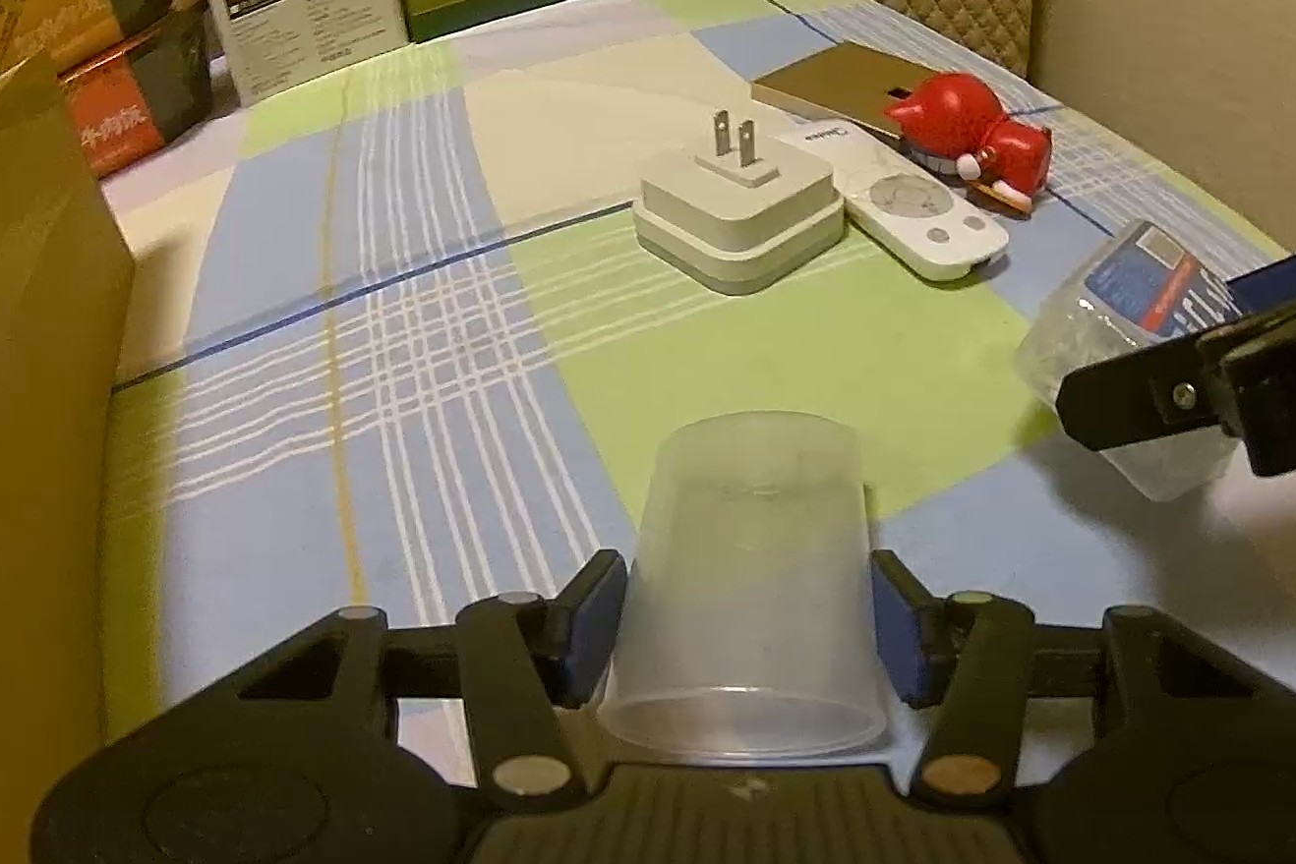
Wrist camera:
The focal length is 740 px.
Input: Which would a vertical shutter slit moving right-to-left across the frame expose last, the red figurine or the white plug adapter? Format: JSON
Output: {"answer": "the white plug adapter"}
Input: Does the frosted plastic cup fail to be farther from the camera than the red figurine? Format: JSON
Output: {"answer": "yes"}
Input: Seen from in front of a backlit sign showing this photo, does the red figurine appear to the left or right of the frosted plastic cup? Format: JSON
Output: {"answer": "right"}
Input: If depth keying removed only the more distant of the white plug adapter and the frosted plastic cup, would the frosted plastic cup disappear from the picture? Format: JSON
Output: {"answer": "no"}
